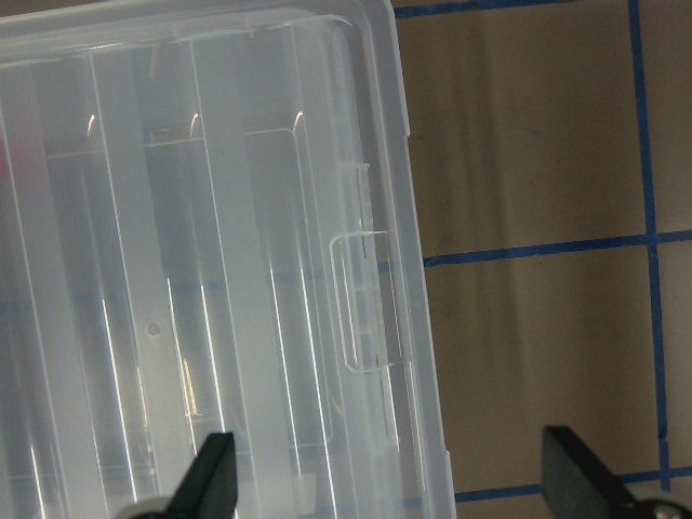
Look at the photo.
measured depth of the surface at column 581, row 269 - 49.0 centimetres.
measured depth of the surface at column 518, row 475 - 50.2 centimetres.
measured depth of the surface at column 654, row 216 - 48.8 centimetres.
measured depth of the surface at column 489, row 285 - 49.0 centimetres.
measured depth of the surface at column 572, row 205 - 48.6 centimetres.
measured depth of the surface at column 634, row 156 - 48.4 centimetres.
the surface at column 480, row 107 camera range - 47.9 centimetres.
